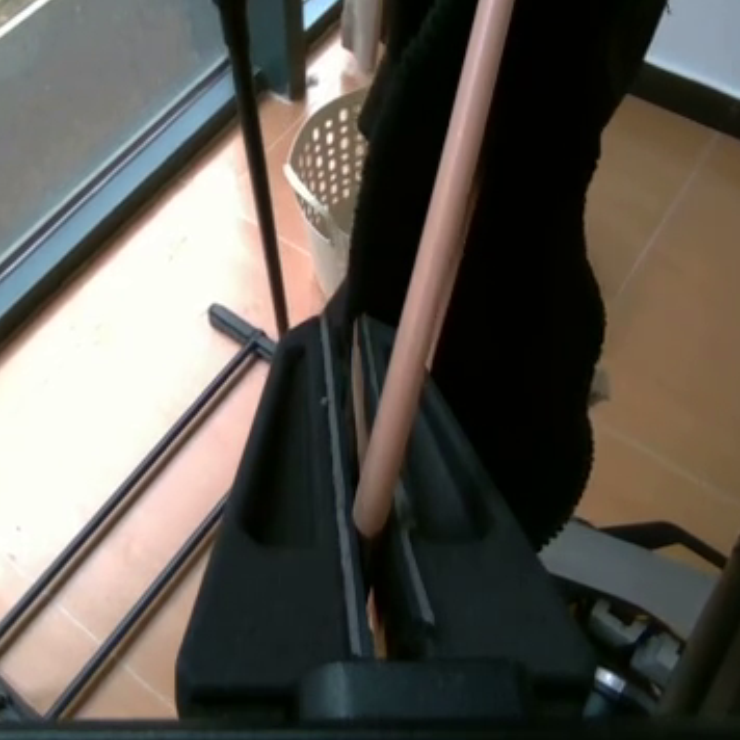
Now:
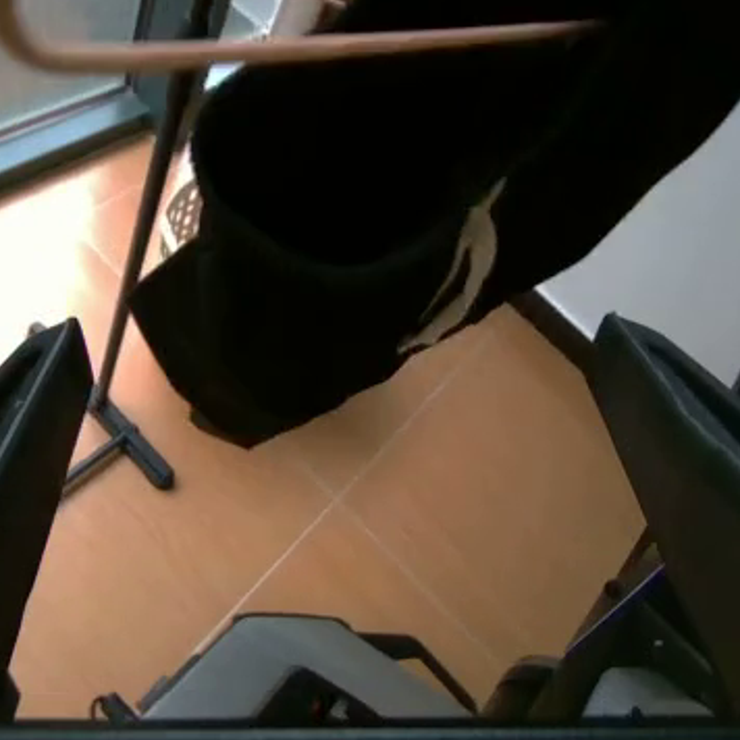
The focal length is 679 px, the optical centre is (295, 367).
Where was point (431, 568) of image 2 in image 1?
[683, 445]
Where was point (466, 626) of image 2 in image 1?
out of view
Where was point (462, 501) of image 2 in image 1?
[705, 365]
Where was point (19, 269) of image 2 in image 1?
[188, 260]
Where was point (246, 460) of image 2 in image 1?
hidden
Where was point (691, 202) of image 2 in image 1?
out of view
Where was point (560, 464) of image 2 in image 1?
out of view
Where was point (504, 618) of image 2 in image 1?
out of view
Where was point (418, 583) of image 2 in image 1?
[671, 464]
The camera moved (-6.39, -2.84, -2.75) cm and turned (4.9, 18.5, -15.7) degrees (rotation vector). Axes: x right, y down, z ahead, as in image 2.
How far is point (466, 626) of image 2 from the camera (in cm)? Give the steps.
Match in image 1: out of view, so can't triangulate
Estimated depth ≈ 129.7 cm
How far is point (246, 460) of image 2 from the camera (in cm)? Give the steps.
Match in image 1: hidden, so can't triangulate
Estimated depth ≈ 130.5 cm
